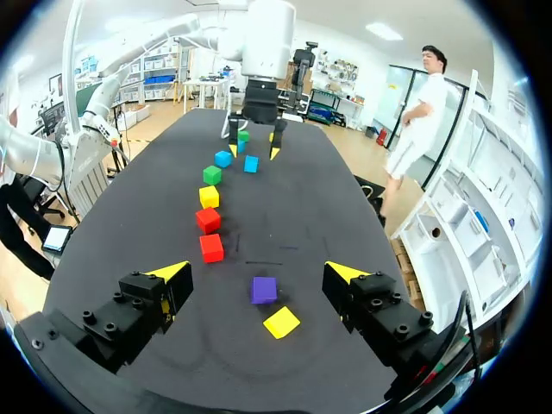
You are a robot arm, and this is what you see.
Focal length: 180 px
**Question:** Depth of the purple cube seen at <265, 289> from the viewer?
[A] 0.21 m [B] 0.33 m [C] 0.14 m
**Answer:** [A] 0.21 m

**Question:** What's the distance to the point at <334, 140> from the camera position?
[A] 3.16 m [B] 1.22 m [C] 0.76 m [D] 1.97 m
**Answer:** [A] 3.16 m

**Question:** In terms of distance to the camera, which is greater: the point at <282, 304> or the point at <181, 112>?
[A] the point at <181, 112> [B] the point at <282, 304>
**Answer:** [A] the point at <181, 112>

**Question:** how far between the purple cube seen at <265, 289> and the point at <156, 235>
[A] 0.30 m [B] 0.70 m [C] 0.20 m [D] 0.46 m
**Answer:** [C] 0.20 m

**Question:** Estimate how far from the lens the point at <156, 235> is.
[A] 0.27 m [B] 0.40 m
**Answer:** [A] 0.27 m

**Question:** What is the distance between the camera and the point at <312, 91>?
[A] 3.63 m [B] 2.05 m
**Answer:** [A] 3.63 m

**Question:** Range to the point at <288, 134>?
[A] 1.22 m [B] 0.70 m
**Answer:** [B] 0.70 m

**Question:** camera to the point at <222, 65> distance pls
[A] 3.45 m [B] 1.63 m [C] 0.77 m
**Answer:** [A] 3.45 m

